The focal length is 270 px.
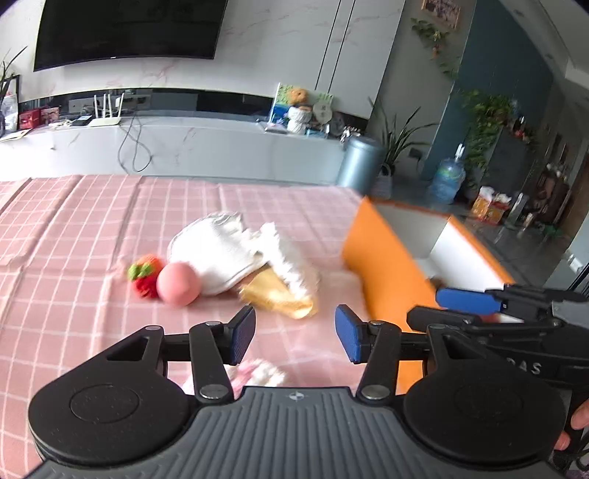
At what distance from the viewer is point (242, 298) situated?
32.7cm

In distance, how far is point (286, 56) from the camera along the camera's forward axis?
4.595 feet

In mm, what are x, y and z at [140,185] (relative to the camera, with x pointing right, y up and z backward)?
(-329, 131, -510)

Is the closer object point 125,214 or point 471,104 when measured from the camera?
point 125,214

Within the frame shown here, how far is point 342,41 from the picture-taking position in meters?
1.416

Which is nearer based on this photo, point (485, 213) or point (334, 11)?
point (334, 11)

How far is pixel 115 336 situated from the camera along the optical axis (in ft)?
0.811

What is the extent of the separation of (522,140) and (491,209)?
0.969 meters

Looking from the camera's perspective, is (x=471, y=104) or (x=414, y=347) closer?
(x=414, y=347)

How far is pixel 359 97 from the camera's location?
1.712 meters

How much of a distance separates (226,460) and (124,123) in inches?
62.62

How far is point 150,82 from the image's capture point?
123.3 centimetres

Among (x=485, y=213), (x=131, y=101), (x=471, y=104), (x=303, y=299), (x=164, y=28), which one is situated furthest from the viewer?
(x=485, y=213)

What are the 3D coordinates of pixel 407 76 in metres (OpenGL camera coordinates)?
(0.862, 1.317, -1.710)

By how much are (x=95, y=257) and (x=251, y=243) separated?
0.238 metres

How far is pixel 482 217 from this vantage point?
229.0 centimetres

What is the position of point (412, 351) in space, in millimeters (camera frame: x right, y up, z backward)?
(42, -37, -88)

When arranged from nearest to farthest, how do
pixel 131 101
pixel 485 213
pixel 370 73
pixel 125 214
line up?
pixel 125 214 → pixel 131 101 → pixel 370 73 → pixel 485 213

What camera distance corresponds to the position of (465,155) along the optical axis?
225.1 centimetres

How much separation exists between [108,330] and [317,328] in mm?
254

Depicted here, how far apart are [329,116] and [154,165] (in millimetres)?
1131

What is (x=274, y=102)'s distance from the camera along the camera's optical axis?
5.147 feet

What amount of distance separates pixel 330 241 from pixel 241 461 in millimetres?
470
